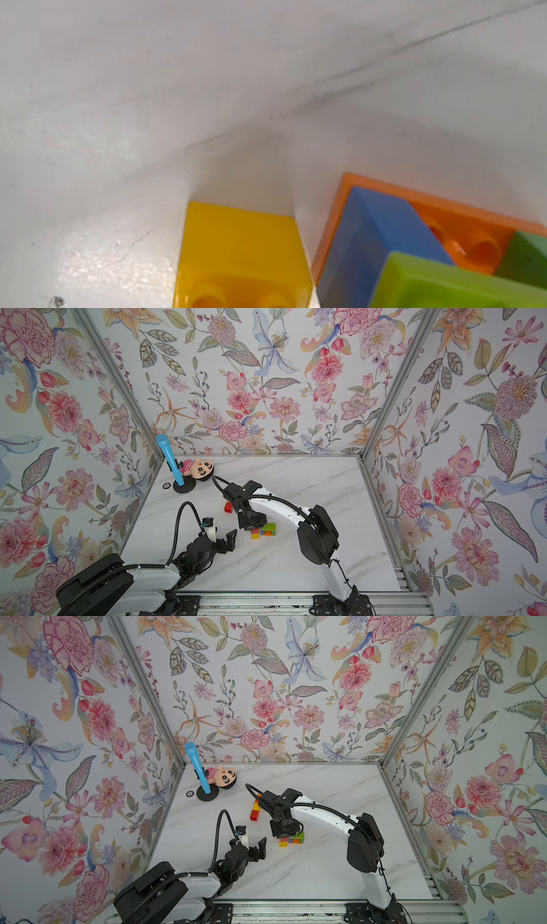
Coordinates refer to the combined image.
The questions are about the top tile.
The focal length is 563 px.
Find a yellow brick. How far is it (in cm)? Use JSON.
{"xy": [241, 268], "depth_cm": 12.7}
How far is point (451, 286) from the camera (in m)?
0.108
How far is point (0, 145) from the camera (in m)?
0.154
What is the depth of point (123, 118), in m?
0.152
